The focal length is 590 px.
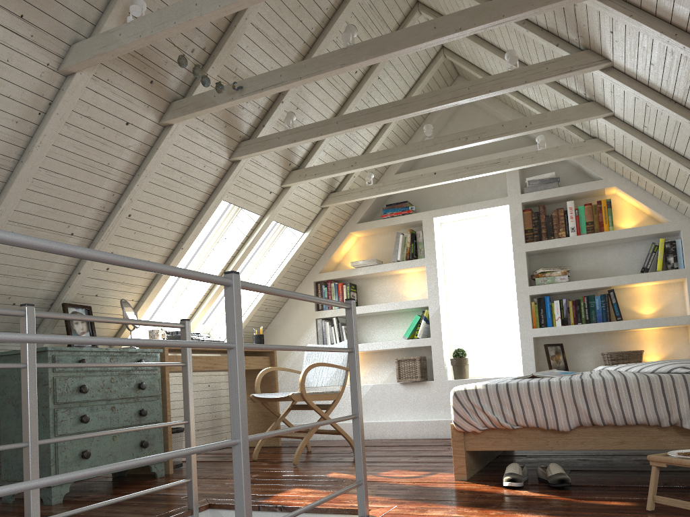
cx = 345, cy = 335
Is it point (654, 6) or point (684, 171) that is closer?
point (654, 6)

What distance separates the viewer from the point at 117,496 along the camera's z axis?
2.96m

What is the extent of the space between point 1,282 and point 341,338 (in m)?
2.75

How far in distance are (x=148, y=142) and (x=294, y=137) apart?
2.64 feet

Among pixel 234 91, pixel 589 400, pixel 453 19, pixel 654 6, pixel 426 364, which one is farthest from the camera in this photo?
pixel 426 364

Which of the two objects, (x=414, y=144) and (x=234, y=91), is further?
(x=414, y=144)

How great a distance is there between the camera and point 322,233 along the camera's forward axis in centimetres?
497

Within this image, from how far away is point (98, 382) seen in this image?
124 inches

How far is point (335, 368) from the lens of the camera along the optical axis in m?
4.06

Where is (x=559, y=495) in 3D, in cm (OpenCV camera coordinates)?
(85, 64, 235)

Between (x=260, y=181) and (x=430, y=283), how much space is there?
5.40 feet

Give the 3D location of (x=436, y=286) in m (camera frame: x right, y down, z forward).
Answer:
(0.74, -0.40, 4.79)

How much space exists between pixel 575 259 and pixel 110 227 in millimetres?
3317

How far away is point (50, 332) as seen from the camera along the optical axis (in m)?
3.45

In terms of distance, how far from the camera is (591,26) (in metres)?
2.52

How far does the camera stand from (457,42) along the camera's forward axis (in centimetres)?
400

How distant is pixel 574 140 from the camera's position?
13.9 ft

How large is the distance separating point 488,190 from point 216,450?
10.1 ft

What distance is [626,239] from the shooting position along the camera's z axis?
4.30 meters

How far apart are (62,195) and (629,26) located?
2.62m

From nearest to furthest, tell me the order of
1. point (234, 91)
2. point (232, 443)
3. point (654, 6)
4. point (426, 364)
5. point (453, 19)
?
point (232, 443) → point (654, 6) → point (453, 19) → point (234, 91) → point (426, 364)

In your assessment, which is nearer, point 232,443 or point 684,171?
point 232,443

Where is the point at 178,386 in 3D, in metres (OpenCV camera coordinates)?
(-1.28, 0.40, 4.56)
